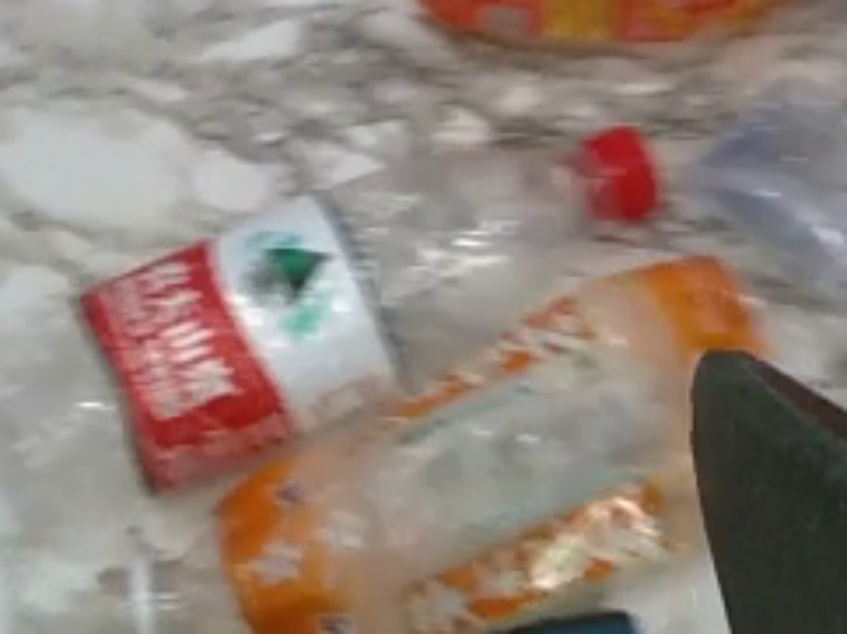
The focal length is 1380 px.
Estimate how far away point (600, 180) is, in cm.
43.7
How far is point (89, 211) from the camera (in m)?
0.49
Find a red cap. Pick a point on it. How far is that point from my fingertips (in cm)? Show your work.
Where the fingertips would meet: pixel (281, 384), depth ≈ 14.9 cm
Red cap: pixel (617, 166), depth ≈ 43.4 cm
Ahead = object depth - fingertip depth = 43.4 - 14.9 = 28.5 cm
Right of the fingertips ≈ 9.3 cm
Down from the fingertips ≈ -3.3 cm
Straight-line distance = sqrt(ahead^2 + right^2 + down^2) = sqrt(28.5^2 + 9.3^2 + (-3.3)^2) = 30.2 cm
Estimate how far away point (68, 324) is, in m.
0.42
